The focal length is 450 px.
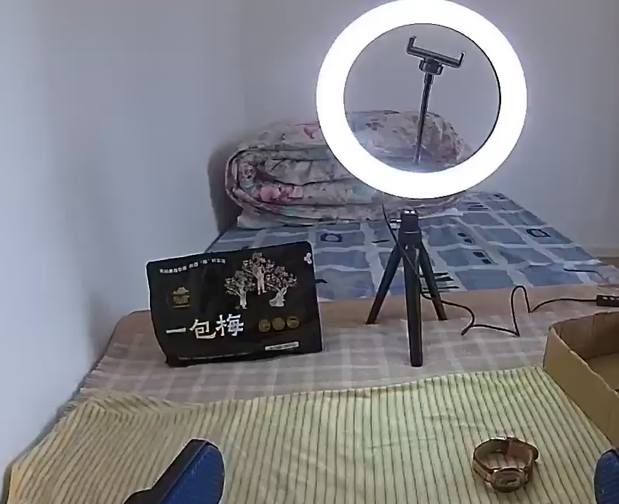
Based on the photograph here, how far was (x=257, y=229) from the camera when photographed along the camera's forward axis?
1.344m

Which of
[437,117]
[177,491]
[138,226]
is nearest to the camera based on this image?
[177,491]

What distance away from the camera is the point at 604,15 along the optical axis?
1439 mm

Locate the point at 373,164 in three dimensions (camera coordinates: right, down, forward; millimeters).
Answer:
(77, -110, 551)

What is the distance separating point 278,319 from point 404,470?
0.284 meters

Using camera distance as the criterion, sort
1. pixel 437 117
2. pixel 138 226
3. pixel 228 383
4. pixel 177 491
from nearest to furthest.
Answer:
pixel 177 491
pixel 228 383
pixel 138 226
pixel 437 117

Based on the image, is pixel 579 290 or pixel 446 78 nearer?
pixel 579 290

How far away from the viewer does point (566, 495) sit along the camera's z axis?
0.304 metres

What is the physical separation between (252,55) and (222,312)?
1378mm

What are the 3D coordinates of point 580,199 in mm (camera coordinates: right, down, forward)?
(1178, -269, 1720)

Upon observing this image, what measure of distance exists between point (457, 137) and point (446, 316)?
776 millimetres

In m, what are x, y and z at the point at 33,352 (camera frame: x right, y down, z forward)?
(-0.366, 0.109, 0.493)

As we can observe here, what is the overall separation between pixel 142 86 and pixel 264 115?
934mm

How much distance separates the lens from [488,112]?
165.0 cm

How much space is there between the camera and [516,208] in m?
1.430

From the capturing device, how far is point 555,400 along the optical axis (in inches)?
17.09

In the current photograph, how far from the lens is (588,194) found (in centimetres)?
170.6

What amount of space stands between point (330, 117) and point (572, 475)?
0.474 m

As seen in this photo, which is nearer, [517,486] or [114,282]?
[517,486]

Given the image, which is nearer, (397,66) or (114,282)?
(114,282)

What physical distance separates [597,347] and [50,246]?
76.0 centimetres

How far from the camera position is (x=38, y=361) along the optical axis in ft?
1.644

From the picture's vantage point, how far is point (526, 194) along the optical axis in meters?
1.744
